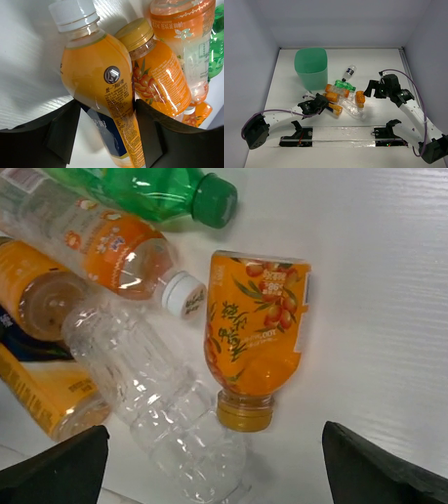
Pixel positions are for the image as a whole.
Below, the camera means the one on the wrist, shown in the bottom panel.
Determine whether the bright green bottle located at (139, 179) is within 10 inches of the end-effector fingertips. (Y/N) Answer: Y.
